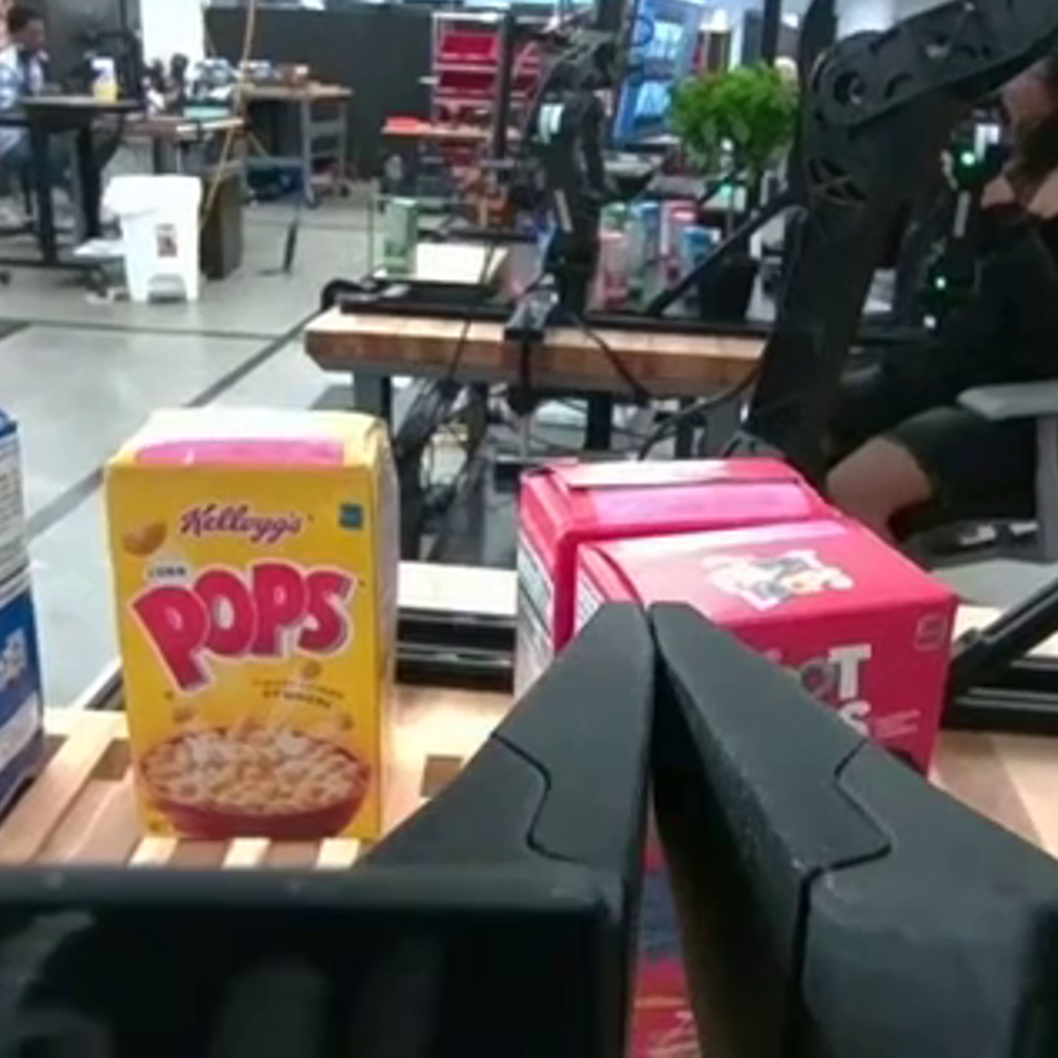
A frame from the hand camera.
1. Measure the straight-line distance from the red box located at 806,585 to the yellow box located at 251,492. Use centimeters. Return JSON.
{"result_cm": 14.9}
